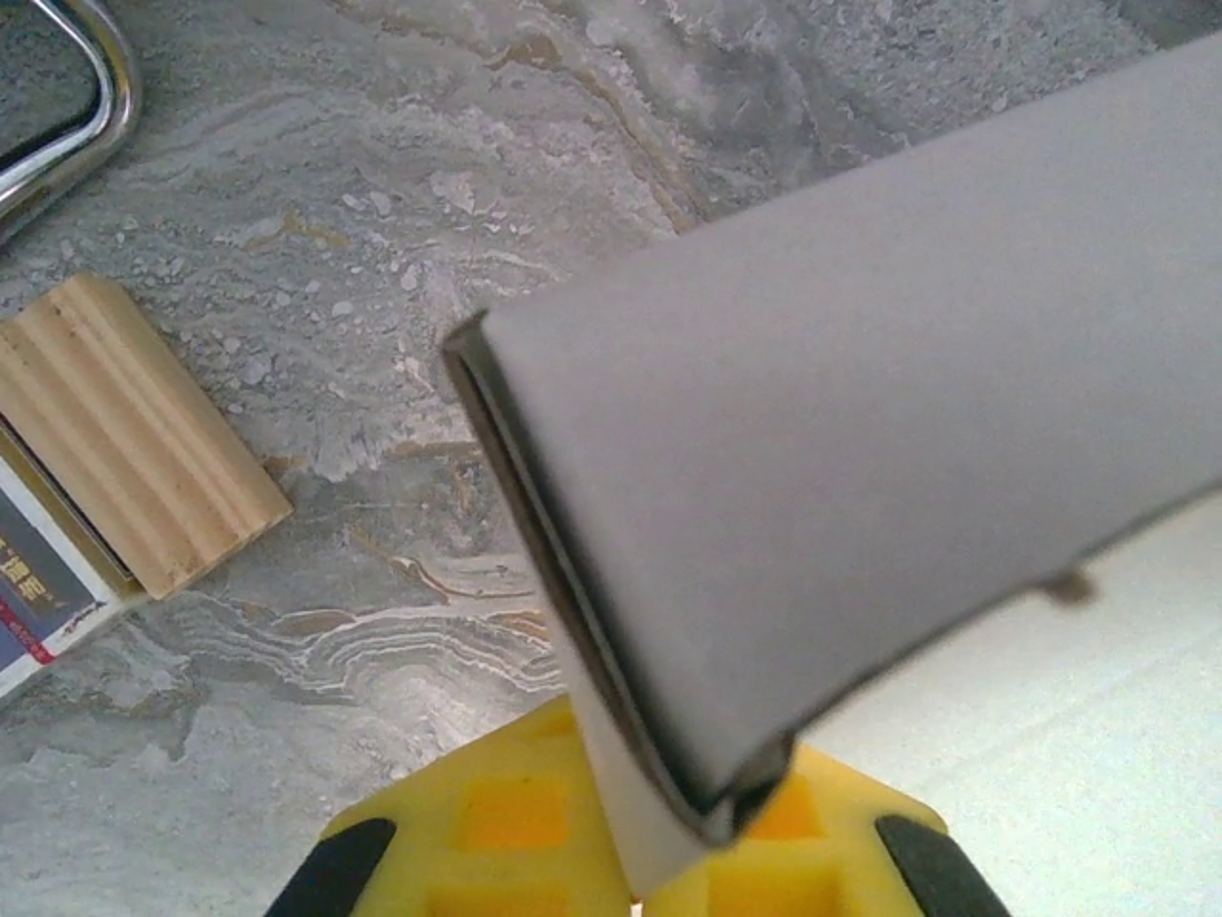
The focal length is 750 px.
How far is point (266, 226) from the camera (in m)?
0.158
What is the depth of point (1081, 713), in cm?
17.5
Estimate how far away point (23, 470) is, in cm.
14.2
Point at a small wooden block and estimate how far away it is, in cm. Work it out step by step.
Location: (117, 419)
Edge pixels: (29, 309), (224, 558)
Apparent size = sqrt((224 - 29)^2 + (558 - 309)^2) = 316 px
True size: about 6.0 cm
Distance from the camera = focal length * true size / apparent size = 750 * 6.0 / 316 = 14.2 cm
